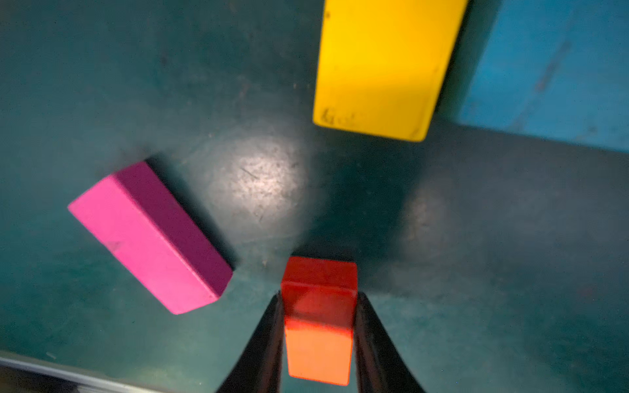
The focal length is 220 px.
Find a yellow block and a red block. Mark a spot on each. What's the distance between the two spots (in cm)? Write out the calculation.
Yellow block: at (384, 68), depth ≈ 5.4 cm
Red block: at (318, 327), depth ≈ 9.3 cm
Difference in the image plane ≈ 8.3 cm
Depth difference = 9.3 − 5.4 = 3.9 cm
Straight-line distance = √(difference in the image plane² + depth difference²) = √(8.3² + 3.9²) = 9.2 cm
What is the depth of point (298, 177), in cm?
8.3
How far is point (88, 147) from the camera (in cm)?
8.9
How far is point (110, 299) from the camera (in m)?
0.127
